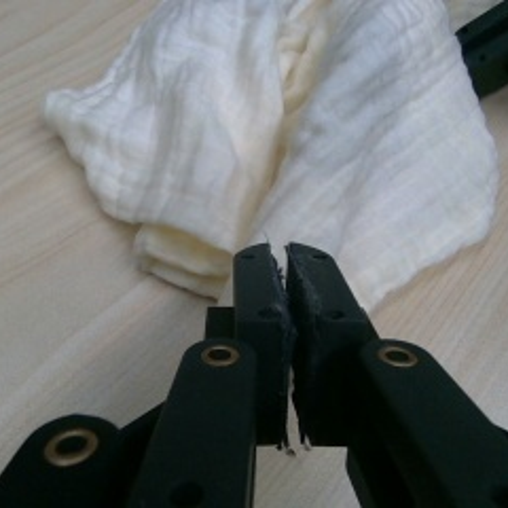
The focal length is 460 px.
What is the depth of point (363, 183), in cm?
15.8
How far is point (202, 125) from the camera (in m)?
0.161
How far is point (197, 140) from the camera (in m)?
0.159
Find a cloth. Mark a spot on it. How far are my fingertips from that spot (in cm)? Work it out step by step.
Where the fingertips would meet: at (278, 284), depth ≈ 11.4 cm
Cloth: at (278, 121), depth ≈ 16.8 cm
Ahead = object depth - fingertip depth = 16.8 - 11.4 = 5.4 cm
Right of the fingertips ≈ 0.5 cm
Down from the fingertips ≈ -5.6 cm
Distance = sqrt(ahead^2 + right^2 + down^2) = sqrt(5.4^2 + 0.5^2 + (-5.6)^2) = 7.8 cm
